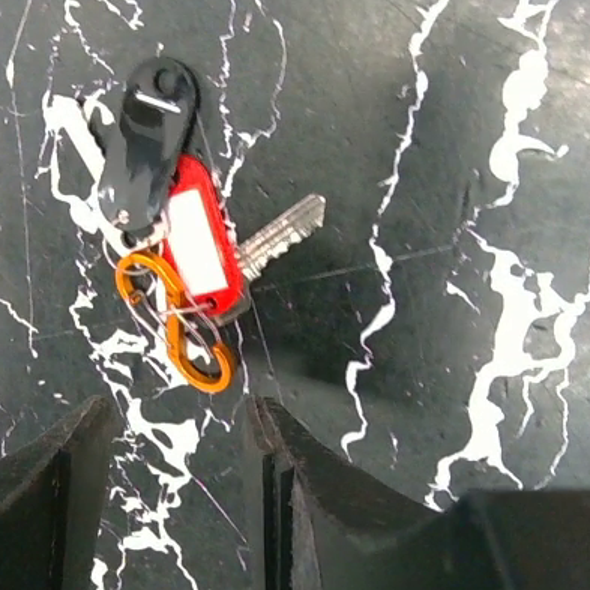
From the camera's view, which side of the tiny red-headed key at pixel x=198, y=248 should I push, right or left, to slide it toward the silvery key blade?
a) left b) right
a) left
Shove the silvery key blade toward the tiny red-headed key at pixel x=198, y=248: does it go left or right in this picture?
a) right b) left
b) left
